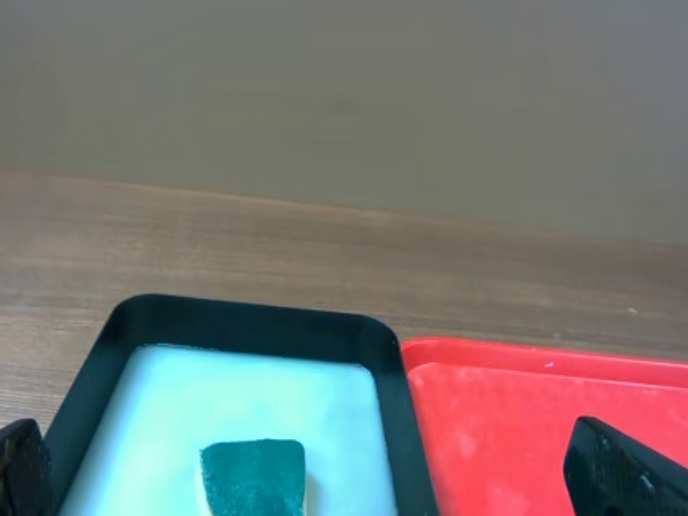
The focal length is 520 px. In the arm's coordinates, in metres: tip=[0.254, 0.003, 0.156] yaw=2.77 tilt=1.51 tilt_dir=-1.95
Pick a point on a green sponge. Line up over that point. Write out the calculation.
Green sponge: pixel (249, 483)
Spot straight below the gripper: below the picture
Offset right in the picture: about -0.010 m
Offset up in the picture: about 0.098 m
Picture right, in the arm's axes = (cos(yaw), sin(yaw)) = (cos(2.77), sin(2.77)) = (-0.932, 0.363)
Picture up, in the arm's axes = (-sin(yaw), cos(yaw)) = (-0.363, -0.932)
Move = offset right * picture right + offset up * picture up = -0.010 * (-0.932, 0.363) + 0.098 * (-0.363, -0.932) = (-0.026, -0.095) m
New position = tip + move = (0.254, 0.003) + (-0.026, -0.095) = (0.228, -0.092) m
Distance to move = sqrt((-0.026)^2 + (-0.095)^2) = 0.098 m
Lined up already (within 0.02 m)? 0.098 >= 0.02, so no
